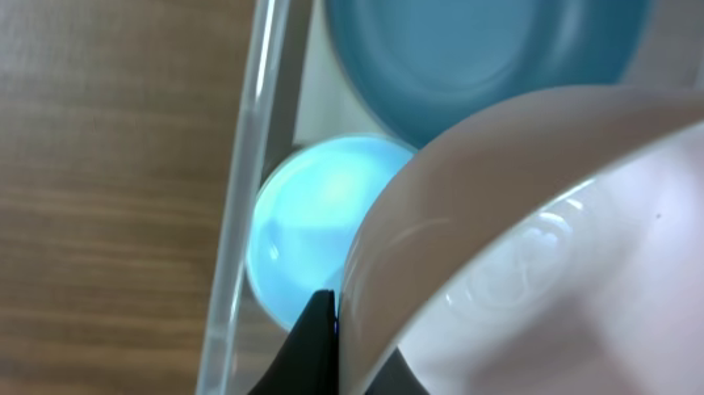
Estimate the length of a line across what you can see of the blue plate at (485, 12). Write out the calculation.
True span ≈ 18.8 cm
Edges: (331, 34), (638, 34)
Span in pixels = 638 − 331 = 307 px
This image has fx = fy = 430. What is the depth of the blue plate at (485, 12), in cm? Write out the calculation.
Distance = focal length × true span / span in pixels = 430 × 18.8 / 307 = 26.3 cm
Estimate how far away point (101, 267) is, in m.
0.260
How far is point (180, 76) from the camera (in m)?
0.256
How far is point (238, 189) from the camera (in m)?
0.275
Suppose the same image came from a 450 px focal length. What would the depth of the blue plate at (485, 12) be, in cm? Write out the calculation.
Distance = focal length × true span / span in pixels = 450 × 18.8 / 307 = 27.6 cm
